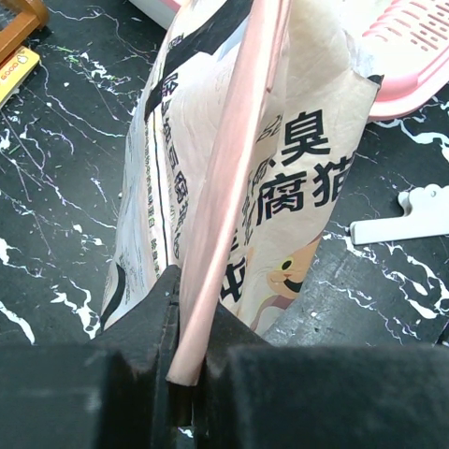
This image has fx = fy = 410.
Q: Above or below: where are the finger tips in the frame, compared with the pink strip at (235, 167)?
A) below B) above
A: A) below
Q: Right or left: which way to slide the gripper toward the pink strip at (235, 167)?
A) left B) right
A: B) right
